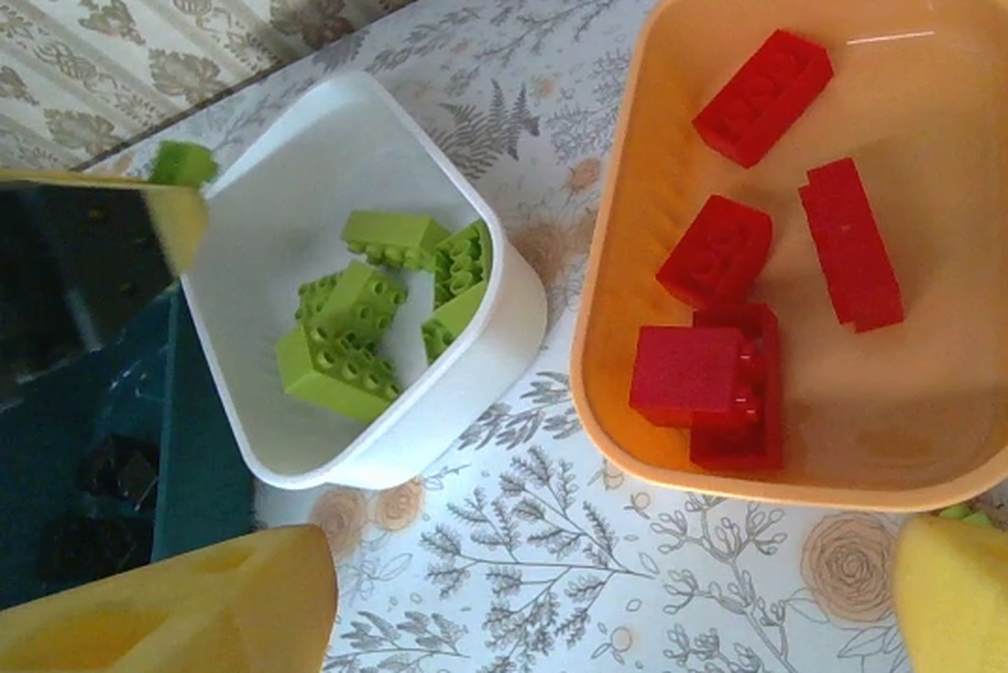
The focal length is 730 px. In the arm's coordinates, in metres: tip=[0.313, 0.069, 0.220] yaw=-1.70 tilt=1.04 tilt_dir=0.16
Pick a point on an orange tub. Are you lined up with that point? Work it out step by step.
Orange tub: at (913, 413)
Spot straight below the gripper: (876, 651)
Gap right in the picture ≈ 0.030 m
Gap up in the picture ≈ 0.080 m
Picture right, in the arm's axes = (cos(yaw), sin(yaw)) = (cos(-1.70), sin(-1.70)) = (-0.129, -0.992)
Picture up, in the arm's axes = (-sin(yaw), cos(yaw)) = (0.992, -0.129)
Move = gap right × picture right + gap up × picture up = 0.030 × (-0.129, -0.992) + 0.080 × (0.992, -0.129) = (0.075, -0.040) m
New position = tip + move = (0.313, 0.069) + (0.075, -0.040) = (0.388, 0.029) m
Distance to move = √(0.075² + (-0.040)²) = 0.085 m
Lined up (within 0.02 m)? 0.085 ≥ 0.02, so no
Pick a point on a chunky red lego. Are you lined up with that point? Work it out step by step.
Chunky red lego: at (784, 75)
Spot straight below the gripper: (876, 651)
Gap right in the picture ≈ 0.011 m, ignoring height (the point only appears left of the landing spot because of the viewpoint)
Gap up in the picture ≈ 0.241 m
Picture right, in the arm's axes = (cos(yaw), sin(yaw)) = (cos(-1.70), sin(-1.70)) = (-0.129, -0.992)
Picture up, in the arm's axes = (-sin(yaw), cos(yaw)) = (0.992, -0.129)
Move = gap right × picture right + gap up × picture up = 0.011 × (-0.129, -0.992) + 0.241 × (0.992, -0.129) = (0.238, -0.042) m
New position = tip + move = (0.313, 0.069) + (0.238, -0.042) = (0.551, 0.027) m
Distance to move = √(0.238² + (-0.042)²) = 0.242 m
Lined up (within 0.02 m)? 0.242 ≥ 0.02, so no
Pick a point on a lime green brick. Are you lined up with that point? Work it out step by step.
Lime green brick: at (394, 239)
Spot straight below the gripper: (876, 651)
Gap right in the picture ≈ -0.209 m
Gap up in the picture ≈ 0.212 m
Picture right, in the arm's axes = (cos(yaw), sin(yaw)) = (cos(-1.70), sin(-1.70)) = (-0.129, -0.992)
Picture up, in the arm's axes = (-sin(yaw), cos(yaw)) = (0.992, -0.129)
Move = gap right × picture right + gap up × picture up = -0.209 × (-0.129, -0.992) + 0.212 × (0.992, -0.129) = (0.237, 0.180) m
New position = tip + move = (0.313, 0.069) + (0.237, 0.180) = (0.550, 0.249) m
Distance to move = √(0.237² + 0.180²) = 0.298 m
Lined up (within 0.02 m)? 0.298 ≥ 0.02, so no
